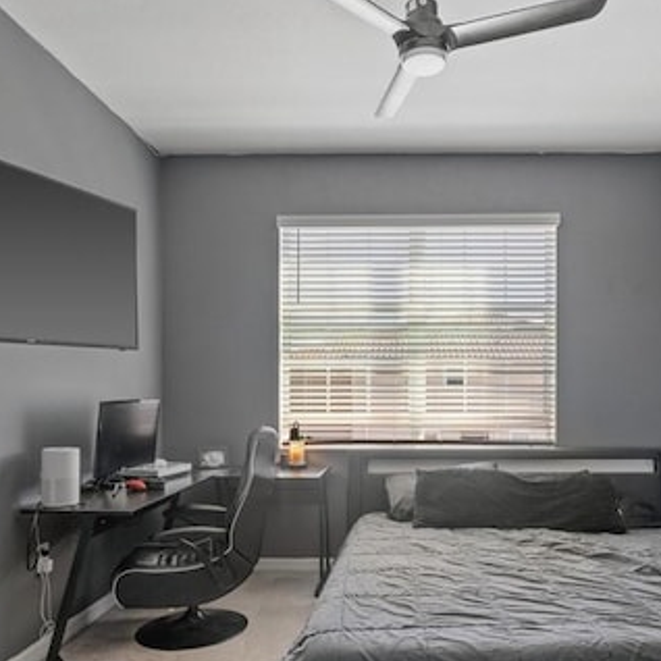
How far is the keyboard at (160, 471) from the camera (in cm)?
340.4
